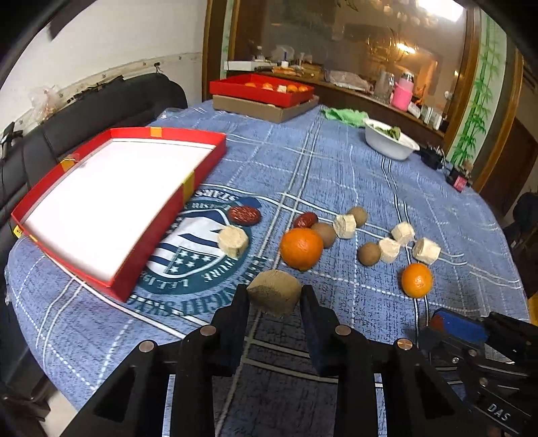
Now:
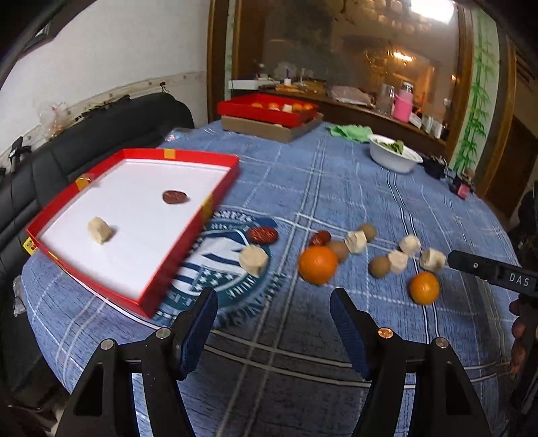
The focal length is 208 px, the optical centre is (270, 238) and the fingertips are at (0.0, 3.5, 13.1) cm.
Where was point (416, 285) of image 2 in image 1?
[408, 276]
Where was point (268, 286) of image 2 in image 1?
[246, 270]
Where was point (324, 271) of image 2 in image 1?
[308, 256]
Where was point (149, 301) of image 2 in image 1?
[122, 284]
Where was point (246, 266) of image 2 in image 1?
[224, 248]
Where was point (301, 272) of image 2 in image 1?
[283, 255]
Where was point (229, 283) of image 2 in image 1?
[206, 265]
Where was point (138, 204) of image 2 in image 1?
[120, 184]
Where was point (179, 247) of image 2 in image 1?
[156, 227]
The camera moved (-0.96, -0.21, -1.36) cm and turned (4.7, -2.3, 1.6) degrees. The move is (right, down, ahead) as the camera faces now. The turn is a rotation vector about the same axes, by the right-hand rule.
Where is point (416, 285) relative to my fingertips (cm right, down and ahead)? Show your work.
Same point in image 1: (408, 276)
Lens distortion: too large to triangulate
Depth ≈ 16.1 cm
Right of the camera ≈ 14.1 cm
Down from the camera ≈ 4.5 cm
From the fingertips = (right, down, depth) - fingertips = (14.1, 4.5, 16.1) - (0.0, 3.5, 13.1) = (14.1, 1.0, 3.0) cm
Between the fingers? no
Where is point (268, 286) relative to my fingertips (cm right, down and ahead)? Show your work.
Same point in image 1: (246, 270)
Lens distortion: small
Corrected for the turn = (246, 270) rotated by (-4.7, 2.3, -1.6) degrees = (255, 288)
Disparity in x = 255 - 268 = -13 px
Pixels from centre = 255 - 270 = -15 px
Depth = (focal length × move right - pixels from centre × move ahead) / disparity = (208 × (-0.96) - (-15) × (-1.36)) / (-13) = (-199.68 - 20.4) / (-13) = -220.08 / (-13) = 16.9 cm
Right of the camera = (x - centre x) × depth / focal length = (268 - 270) × 16.9 / 208 = -0.2 cm
Down from the camera = (y - centre y) × depth / focal length = (286 - 238) × 16.9 / 208 = 3.9 cm
From the fingertips = (right, down, depth) - fingertips = (-0.2, 3.9, 16.9) - (0.0, 3.5, 13.1) = (-0.2, 0.4, 3.8) cm
Between the fingers? no
